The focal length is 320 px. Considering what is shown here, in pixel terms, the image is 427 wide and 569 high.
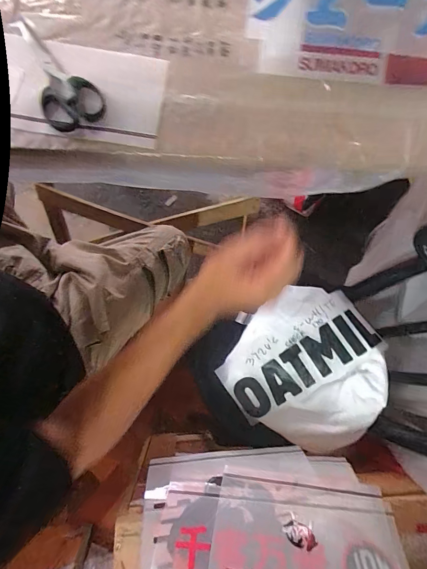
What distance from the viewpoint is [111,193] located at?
1248 mm

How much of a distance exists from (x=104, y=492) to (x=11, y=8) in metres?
1.192

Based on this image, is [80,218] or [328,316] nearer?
[328,316]

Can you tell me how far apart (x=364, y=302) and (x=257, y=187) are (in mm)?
471

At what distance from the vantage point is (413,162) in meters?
0.398

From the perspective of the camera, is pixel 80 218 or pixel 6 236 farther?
pixel 80 218

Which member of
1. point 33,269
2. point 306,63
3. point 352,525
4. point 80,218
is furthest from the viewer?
point 80,218

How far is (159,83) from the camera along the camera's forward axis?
0.404 m

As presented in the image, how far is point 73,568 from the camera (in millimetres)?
889

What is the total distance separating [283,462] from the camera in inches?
21.52

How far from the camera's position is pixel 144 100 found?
1.299 ft

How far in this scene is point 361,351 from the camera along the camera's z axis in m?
0.626

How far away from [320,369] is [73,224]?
1.009 metres

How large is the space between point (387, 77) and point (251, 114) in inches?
7.79

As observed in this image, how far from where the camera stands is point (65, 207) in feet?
2.969

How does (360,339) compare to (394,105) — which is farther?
(360,339)

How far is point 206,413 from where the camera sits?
1029 millimetres

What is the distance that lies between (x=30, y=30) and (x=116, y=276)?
14.14 inches

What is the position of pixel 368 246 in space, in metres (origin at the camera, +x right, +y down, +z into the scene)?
(0.338, -0.083, 0.701)

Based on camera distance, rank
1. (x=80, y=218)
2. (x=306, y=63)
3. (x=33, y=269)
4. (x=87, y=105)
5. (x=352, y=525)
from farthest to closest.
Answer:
(x=80, y=218), (x=33, y=269), (x=352, y=525), (x=306, y=63), (x=87, y=105)

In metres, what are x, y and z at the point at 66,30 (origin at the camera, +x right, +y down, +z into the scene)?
(-0.191, -0.330, 0.416)

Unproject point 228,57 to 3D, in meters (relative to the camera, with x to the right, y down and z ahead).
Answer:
(0.019, -0.301, 0.425)

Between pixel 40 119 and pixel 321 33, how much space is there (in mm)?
360
